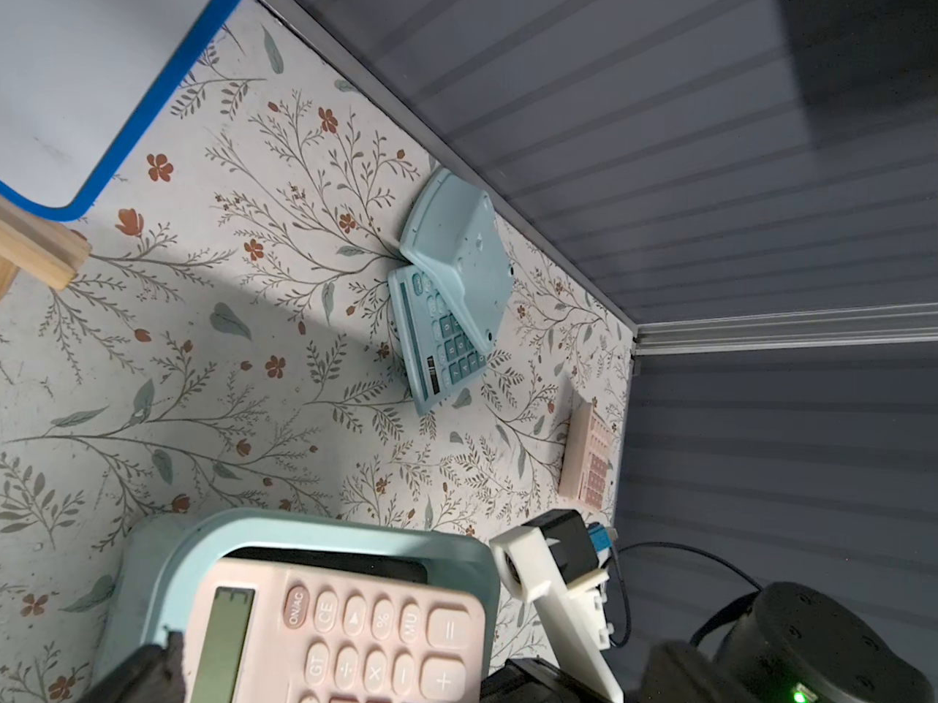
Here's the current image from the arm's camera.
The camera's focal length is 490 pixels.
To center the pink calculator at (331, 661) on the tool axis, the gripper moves 1.3 in left and 4.4 in down.
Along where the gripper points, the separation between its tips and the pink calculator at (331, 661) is 3.2 in.
